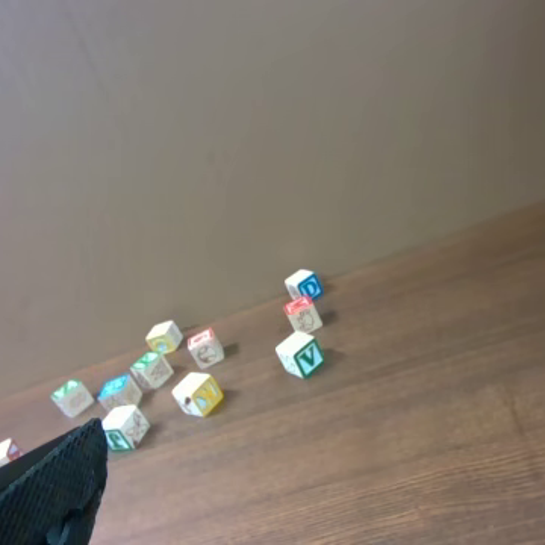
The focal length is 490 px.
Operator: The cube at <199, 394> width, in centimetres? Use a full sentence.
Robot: The real-world width of the cube at <199, 394> is close to 4.0 cm.
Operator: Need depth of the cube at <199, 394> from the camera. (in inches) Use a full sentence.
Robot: The range from the camera to the cube at <199, 394> is 18.1 in.
